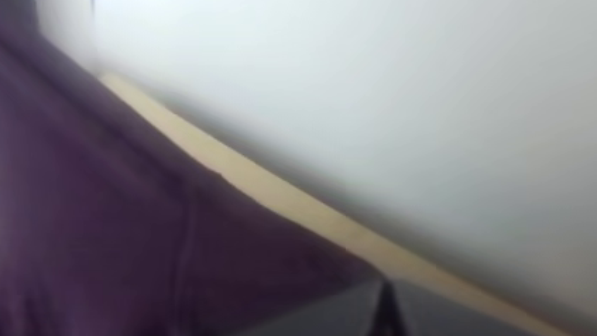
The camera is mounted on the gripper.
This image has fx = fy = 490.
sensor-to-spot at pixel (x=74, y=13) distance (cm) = 125
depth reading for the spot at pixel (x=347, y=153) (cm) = 71
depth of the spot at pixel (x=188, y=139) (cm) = 74
